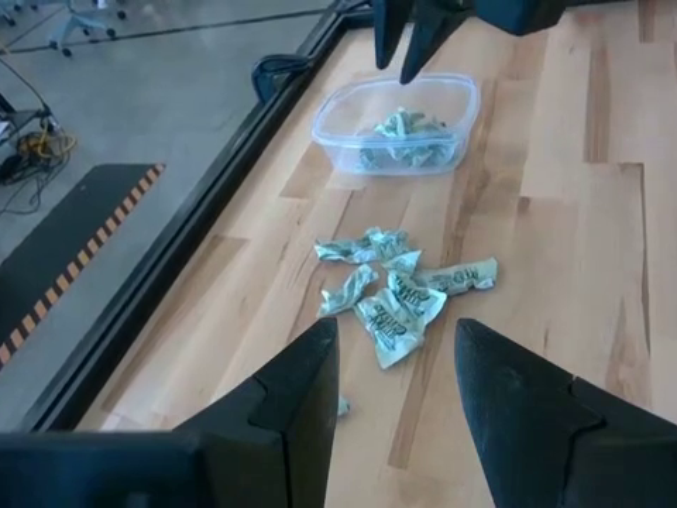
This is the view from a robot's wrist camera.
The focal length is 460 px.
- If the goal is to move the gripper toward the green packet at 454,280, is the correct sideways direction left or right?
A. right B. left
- A
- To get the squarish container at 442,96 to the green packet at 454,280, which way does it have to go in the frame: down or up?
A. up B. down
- B
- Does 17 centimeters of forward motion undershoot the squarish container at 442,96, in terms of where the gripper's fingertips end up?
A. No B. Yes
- B
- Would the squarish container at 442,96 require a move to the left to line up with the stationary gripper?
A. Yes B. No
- A
